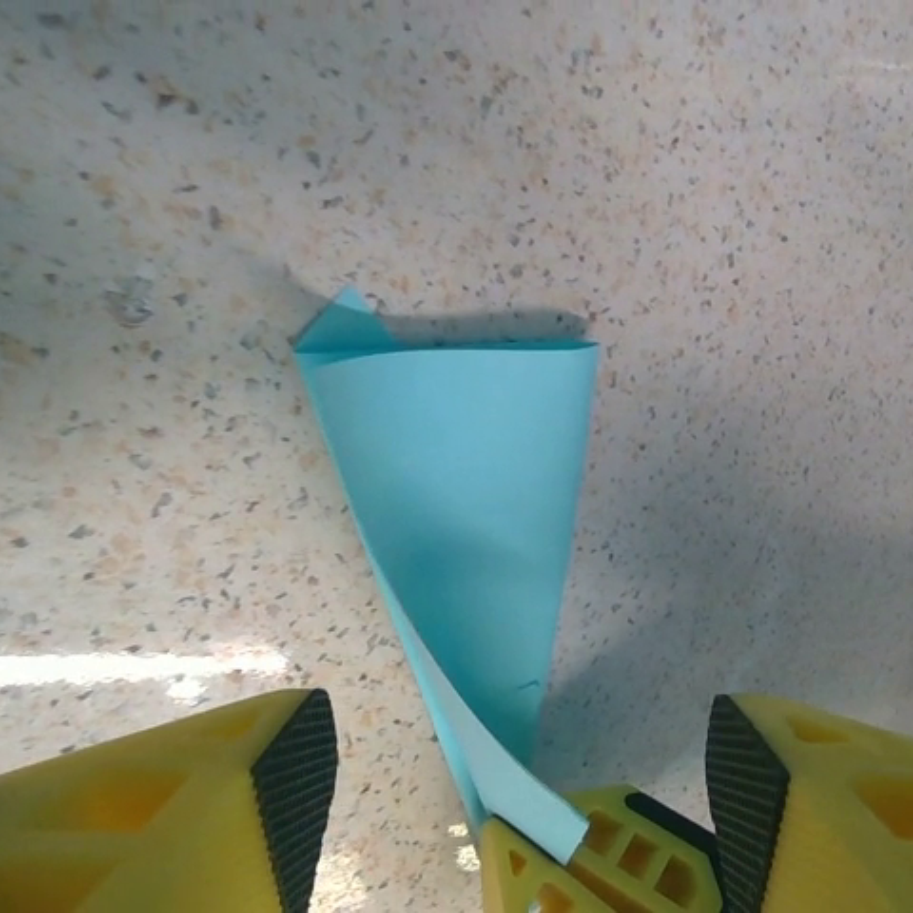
how far r the fingers from the plane at (463, 495)
Tell me briefly.
Answer: 9.0 centimetres, roughly.
